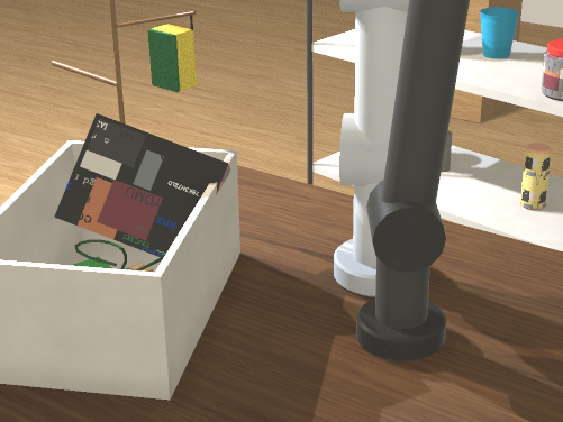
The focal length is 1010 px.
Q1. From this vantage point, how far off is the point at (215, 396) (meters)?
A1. 1.23 m

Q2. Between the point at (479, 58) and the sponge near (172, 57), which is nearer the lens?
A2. the sponge near (172, 57)

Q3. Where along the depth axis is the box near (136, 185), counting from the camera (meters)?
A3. 1.39 m

